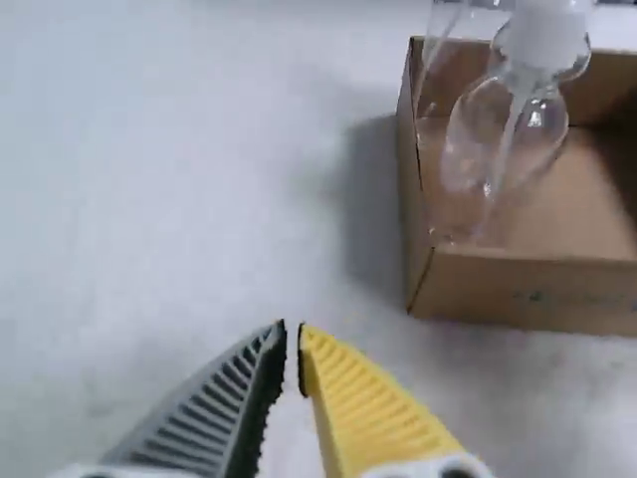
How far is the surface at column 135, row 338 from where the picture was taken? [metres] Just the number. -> 0.207
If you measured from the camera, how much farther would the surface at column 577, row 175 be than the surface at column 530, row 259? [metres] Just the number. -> 0.092
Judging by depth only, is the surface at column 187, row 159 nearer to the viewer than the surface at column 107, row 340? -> No.
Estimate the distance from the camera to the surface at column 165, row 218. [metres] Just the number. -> 0.251
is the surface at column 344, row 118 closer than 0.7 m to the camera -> Yes.
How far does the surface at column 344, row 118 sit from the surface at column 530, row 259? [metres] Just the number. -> 0.170
